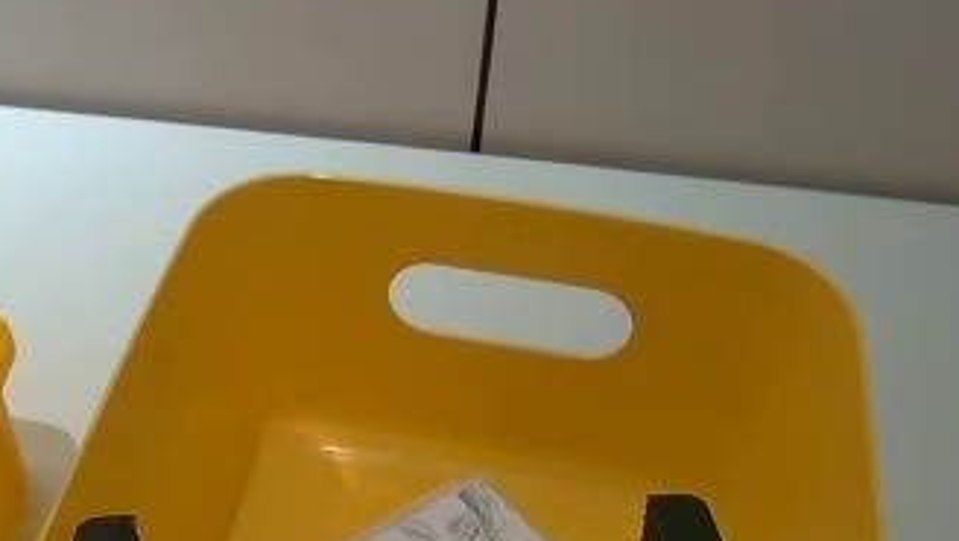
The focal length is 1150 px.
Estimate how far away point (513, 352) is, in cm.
40.4
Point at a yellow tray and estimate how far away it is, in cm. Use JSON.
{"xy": [279, 410], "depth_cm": 43.8}
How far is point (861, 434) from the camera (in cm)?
31.2
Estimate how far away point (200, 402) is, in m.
0.372
